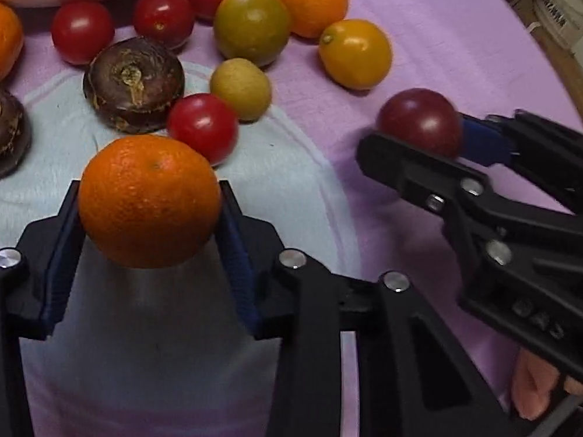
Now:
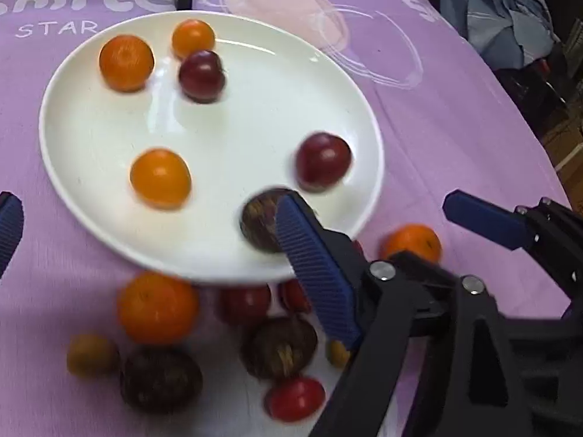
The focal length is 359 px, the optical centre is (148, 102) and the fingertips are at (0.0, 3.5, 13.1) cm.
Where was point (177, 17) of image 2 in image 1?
out of view
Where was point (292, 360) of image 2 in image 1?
[143, 86]
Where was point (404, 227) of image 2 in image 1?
out of view
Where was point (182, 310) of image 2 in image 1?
out of view
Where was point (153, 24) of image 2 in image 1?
out of view
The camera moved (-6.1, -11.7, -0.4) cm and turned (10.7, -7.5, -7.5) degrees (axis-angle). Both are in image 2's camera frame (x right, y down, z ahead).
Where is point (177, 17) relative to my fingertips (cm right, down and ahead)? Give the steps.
Match in image 1: out of view, so can't triangulate
Estimated depth ≈ 33.7 cm
Right of the camera ≈ 2.8 cm
Down from the camera ≈ -8.2 cm
Offset = (right, down, depth) − fingertips = (2.8, -8.2, 33.7) − (0.0, 3.5, 13.1) = (2.8, -11.7, 20.6) cm
Would the fingertips close on that exact spot? no
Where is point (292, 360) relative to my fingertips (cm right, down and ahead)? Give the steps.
Match in image 1: (143, 86)
Lens distortion: too large to triangulate
Estimated depth ≈ 14.3 cm
Right of the camera ≈ 7.7 cm
Down from the camera ≈ 13.7 cm
Offset = (right, down, depth) − fingertips = (7.7, 13.7, 14.3) − (0.0, 3.5, 13.1) = (7.7, 10.2, 1.2) cm
Would the fingertips close on that exact spot? no
